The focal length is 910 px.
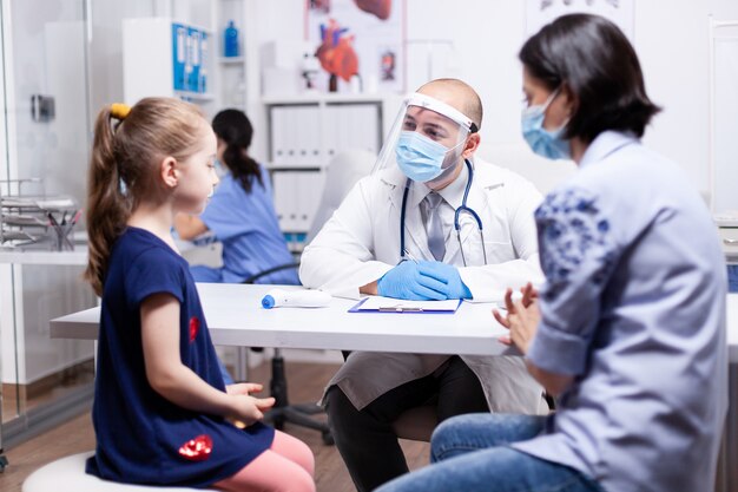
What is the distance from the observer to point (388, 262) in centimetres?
223

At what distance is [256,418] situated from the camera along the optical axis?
1.55 metres

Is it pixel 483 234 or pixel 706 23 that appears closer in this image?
pixel 483 234

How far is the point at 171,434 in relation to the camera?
1.43 meters

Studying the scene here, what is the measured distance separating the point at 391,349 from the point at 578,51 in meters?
0.58

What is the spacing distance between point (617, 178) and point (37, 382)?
2.91 m

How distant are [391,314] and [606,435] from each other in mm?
656

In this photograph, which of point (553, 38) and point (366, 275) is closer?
point (553, 38)

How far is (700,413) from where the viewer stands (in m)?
1.18

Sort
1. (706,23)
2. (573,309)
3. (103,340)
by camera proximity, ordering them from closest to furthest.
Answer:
1. (573,309)
2. (103,340)
3. (706,23)

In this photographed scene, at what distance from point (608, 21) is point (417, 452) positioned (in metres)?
2.11

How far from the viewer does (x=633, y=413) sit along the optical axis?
3.79 feet

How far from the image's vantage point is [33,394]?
3480 mm

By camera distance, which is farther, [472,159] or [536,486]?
[472,159]

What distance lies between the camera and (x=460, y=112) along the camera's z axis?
215cm

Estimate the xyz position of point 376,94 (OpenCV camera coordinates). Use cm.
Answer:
(4, -72, 436)

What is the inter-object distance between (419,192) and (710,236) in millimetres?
1090

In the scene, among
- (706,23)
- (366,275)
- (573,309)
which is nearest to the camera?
(573,309)

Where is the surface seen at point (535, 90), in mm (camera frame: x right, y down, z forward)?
(246, -229, 1337)

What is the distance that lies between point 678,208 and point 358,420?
39.1 inches

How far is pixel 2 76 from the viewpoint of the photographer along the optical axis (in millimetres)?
3293

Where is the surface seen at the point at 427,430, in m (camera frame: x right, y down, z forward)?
(0.12, 0.39, 1.94)

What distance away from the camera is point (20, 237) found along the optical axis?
2.95 m
